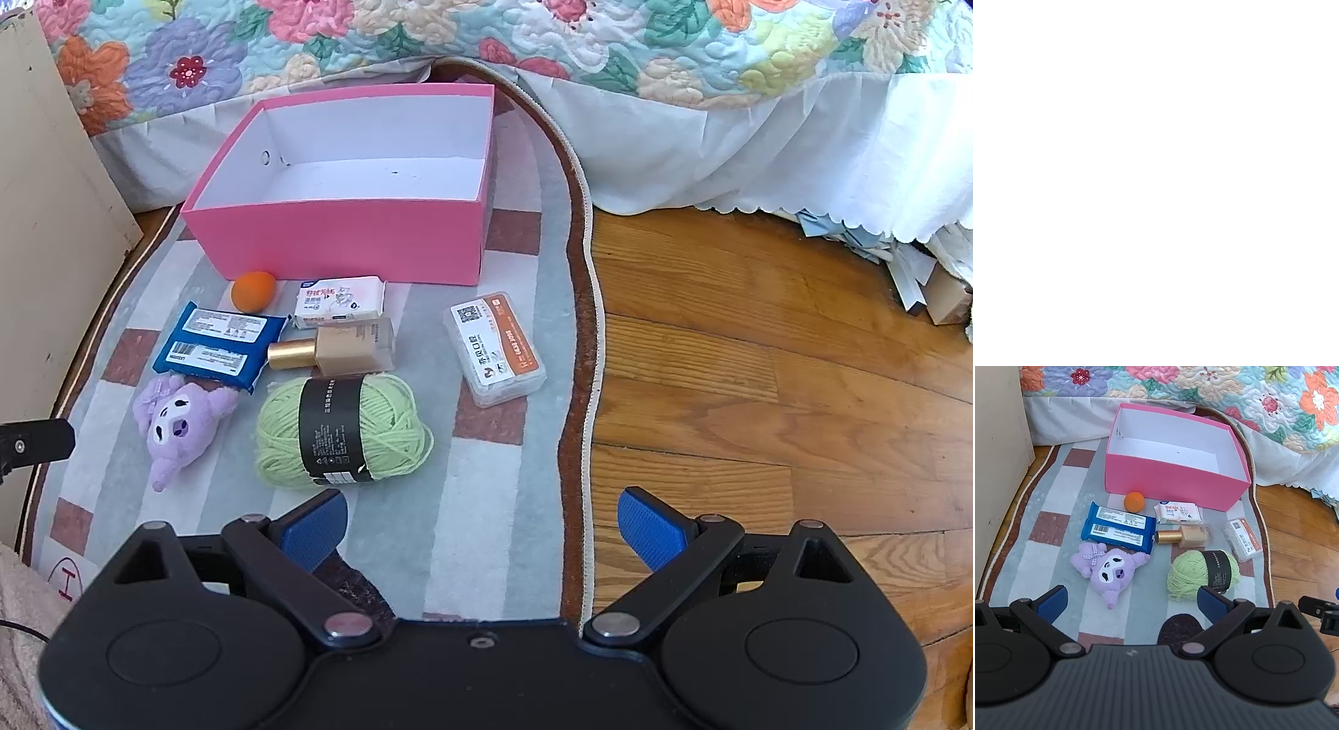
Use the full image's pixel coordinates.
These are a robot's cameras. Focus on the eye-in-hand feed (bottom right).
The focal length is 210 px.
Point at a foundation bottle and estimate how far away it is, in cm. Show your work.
Position in the image: (1182, 535)
Edge pixels: (1181, 525), (1181, 547)
Span in the image = 547 - 525 = 22 px
Physical span ~ 4.1 cm
Distance from the camera = focal length * physical span / span in the image = 210 * 4.1 / 22 = 39.1 cm
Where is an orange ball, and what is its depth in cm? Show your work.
Position in the image: (1134, 501)
Edge pixels: (1123, 502), (1145, 502)
Span in the image = 1145 - 1123 = 22 px
Physical span ~ 4.1 cm
Distance from the camera = focal length * physical span / span in the image = 210 * 4.1 / 22 = 39.1 cm
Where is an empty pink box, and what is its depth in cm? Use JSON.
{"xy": [1172, 486], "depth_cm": 38.2}
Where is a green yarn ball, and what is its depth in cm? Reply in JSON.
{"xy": [1206, 575], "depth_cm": 26.2}
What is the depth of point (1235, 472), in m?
0.395
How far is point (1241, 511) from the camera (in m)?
0.452
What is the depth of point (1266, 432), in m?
0.380
